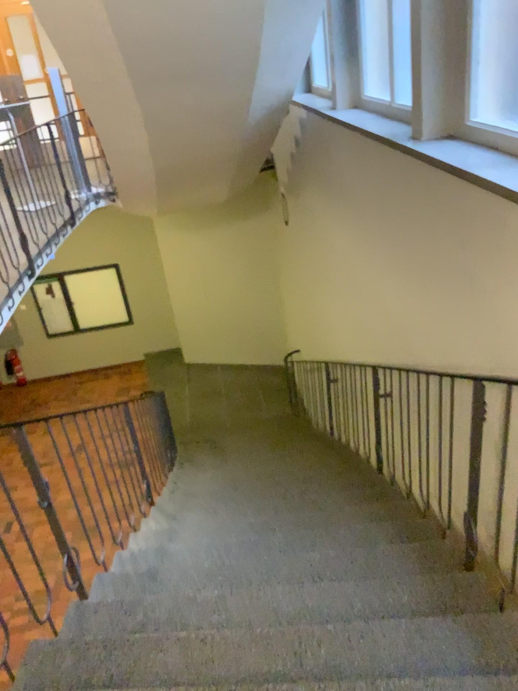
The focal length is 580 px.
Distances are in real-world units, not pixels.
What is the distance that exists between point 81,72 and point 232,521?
2.80 meters

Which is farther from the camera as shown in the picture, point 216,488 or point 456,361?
point 216,488

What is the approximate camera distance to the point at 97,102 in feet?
12.6

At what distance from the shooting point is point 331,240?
4516 mm

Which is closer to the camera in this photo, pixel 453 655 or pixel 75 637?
pixel 453 655

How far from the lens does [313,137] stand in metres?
4.43

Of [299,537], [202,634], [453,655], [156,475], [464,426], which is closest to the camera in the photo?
[453,655]

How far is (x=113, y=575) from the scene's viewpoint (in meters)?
2.59

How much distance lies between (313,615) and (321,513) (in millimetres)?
1317

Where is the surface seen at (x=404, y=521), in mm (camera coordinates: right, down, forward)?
(781, 972, 3070)

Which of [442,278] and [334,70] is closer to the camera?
[442,278]

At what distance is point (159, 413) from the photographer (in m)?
4.89

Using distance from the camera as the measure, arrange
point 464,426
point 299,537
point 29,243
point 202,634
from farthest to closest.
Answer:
1. point 29,243
2. point 299,537
3. point 464,426
4. point 202,634

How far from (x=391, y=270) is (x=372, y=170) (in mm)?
595

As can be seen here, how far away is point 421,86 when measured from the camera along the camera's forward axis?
9.25 feet

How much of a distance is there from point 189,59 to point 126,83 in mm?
417

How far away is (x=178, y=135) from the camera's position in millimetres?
4258

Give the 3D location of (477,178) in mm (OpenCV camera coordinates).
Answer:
(829, -603, 2180)

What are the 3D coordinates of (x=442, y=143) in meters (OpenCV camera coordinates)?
(0.90, -0.95, 2.83)

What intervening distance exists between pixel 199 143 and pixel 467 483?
318 cm

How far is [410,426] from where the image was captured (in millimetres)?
3283

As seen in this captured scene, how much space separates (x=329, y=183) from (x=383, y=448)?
6.33 feet

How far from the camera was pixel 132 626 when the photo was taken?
6.63 ft
